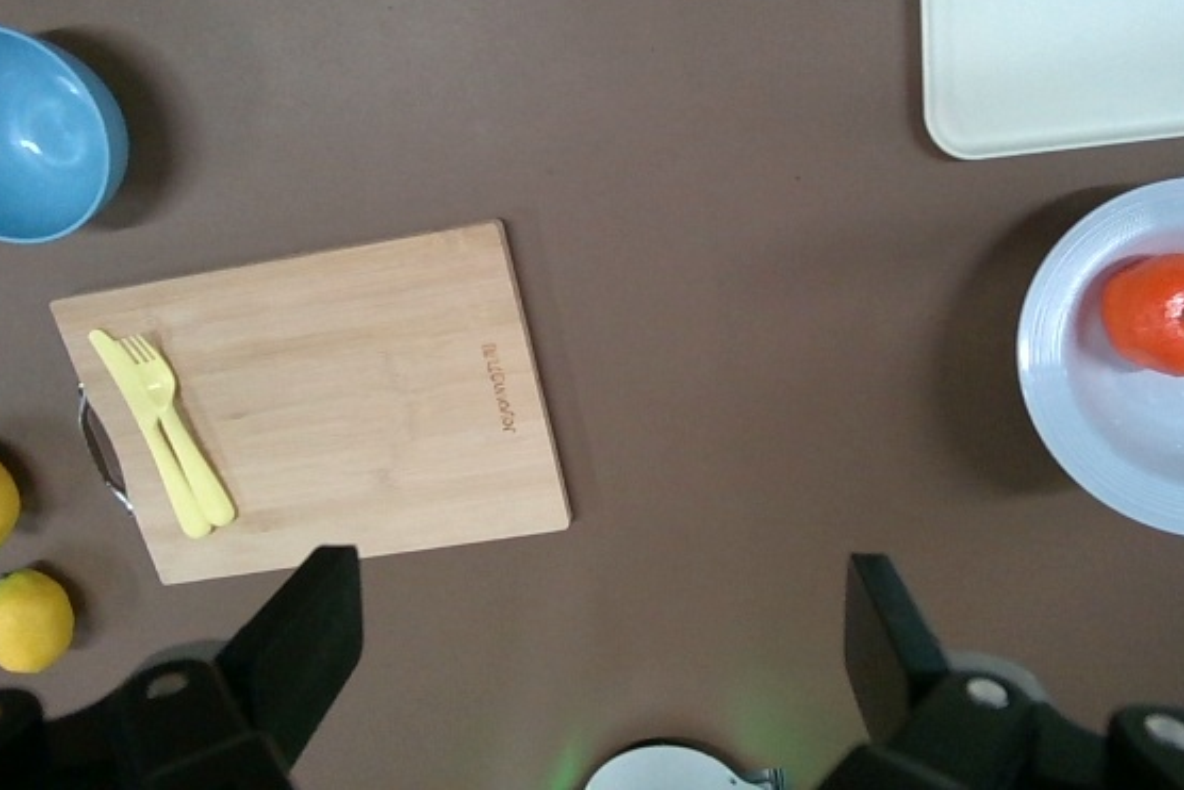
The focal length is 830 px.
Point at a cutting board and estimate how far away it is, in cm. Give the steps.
Position in the image: (363, 405)
Endpoints: (116, 449), (535, 373)
Size in the image = √((535 − 116)² + (449 − 373)²) = 426 px
Physical size ≈ 32.5 cm
Distance from the camera = focal length × physical size / size in the image = 830 × 32.5 / 426 = 63.3 cm
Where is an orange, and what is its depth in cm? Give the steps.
Position in the image: (1172, 309)
Endpoints: (1173, 254), (1173, 375)
Size in the image = 375 − 254 = 121 px
Physical size ≈ 8.1 cm
Distance from the camera = focal length × physical size / size in the image = 830 × 8.1 / 121 = 55.6 cm
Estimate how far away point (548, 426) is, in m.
0.600
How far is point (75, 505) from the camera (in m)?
0.638
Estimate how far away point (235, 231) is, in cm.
57.4
